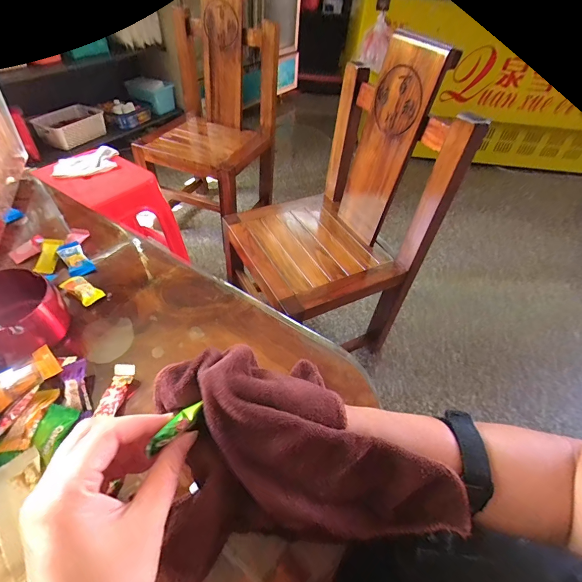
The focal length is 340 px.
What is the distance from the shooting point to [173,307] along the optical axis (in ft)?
1.253

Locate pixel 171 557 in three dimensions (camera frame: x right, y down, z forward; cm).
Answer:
(-7.2, 16.1, 20.5)

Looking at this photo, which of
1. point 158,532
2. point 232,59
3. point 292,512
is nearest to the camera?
point 158,532

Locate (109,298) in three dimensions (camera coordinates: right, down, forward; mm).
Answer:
(-205, 9, 383)

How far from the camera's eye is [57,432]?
272mm

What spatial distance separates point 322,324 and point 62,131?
1.790 m

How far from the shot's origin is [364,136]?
0.956 meters

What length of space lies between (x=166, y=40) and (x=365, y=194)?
2.069m

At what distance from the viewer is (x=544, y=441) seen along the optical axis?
28.7 cm

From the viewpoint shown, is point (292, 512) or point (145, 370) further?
point (145, 370)

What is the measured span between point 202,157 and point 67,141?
2.709 feet

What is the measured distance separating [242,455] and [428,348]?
126.6 cm

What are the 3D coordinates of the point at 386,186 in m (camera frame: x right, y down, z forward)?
(0.268, -0.293, 0.949)

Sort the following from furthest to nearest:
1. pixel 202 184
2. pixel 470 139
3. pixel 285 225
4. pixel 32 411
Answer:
pixel 202 184, pixel 285 225, pixel 470 139, pixel 32 411

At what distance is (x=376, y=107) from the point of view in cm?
90.1

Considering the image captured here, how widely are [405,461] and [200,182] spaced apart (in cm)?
202.2

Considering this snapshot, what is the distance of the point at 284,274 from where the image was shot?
35.24 inches

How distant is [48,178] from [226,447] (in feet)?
3.628

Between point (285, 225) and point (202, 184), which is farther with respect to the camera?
point (202, 184)

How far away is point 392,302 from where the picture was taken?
4.031ft

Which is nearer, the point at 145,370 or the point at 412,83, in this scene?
the point at 145,370

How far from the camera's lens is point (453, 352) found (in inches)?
52.06

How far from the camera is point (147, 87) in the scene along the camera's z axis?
2.273m
